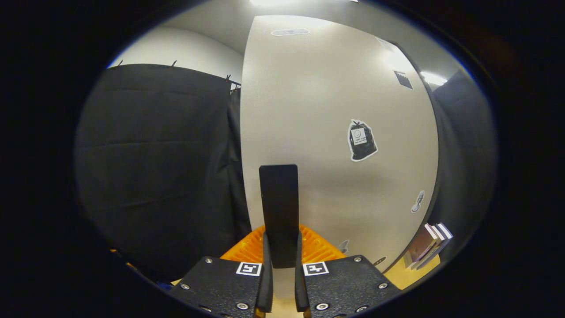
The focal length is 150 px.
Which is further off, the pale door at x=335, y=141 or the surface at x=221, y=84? the surface at x=221, y=84
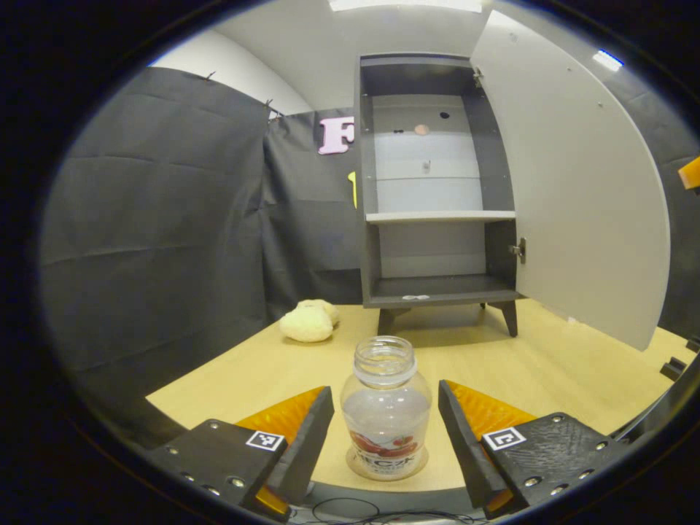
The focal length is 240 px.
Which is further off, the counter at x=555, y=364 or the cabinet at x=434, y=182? the cabinet
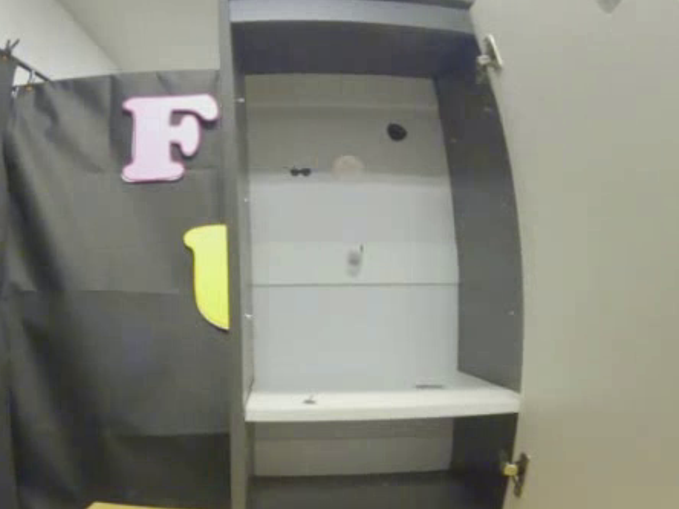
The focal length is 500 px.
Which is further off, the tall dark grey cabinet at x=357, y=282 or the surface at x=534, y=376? the tall dark grey cabinet at x=357, y=282
